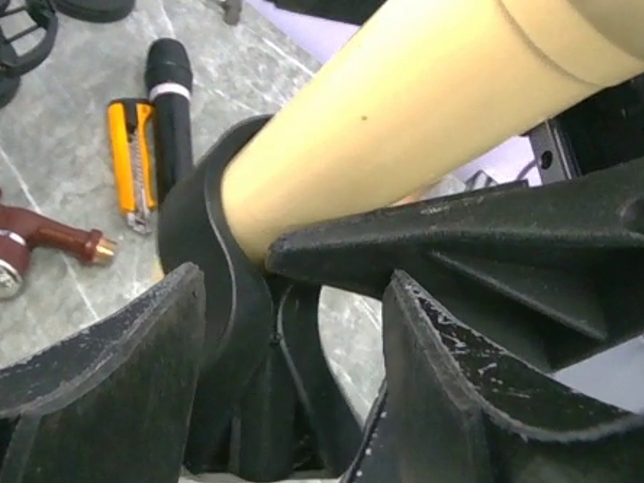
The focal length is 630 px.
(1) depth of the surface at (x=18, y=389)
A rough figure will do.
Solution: 0.08 meters
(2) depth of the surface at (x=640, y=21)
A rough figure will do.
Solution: 0.09 meters
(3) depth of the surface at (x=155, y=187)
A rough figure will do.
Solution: 0.53 meters
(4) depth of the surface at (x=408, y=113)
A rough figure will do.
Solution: 0.12 meters
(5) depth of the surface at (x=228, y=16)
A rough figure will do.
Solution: 0.72 meters
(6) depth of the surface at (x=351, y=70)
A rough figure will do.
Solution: 0.13 meters
